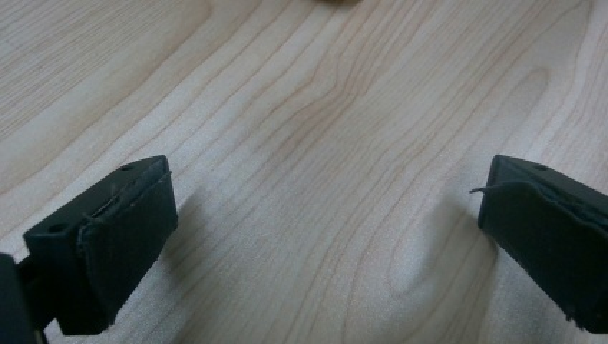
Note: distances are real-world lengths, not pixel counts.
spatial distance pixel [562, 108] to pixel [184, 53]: 0.15m
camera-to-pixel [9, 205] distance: 0.11m
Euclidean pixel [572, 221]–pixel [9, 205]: 0.16m
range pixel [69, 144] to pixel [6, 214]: 0.03m
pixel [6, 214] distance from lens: 0.10m
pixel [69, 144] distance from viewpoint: 0.11m
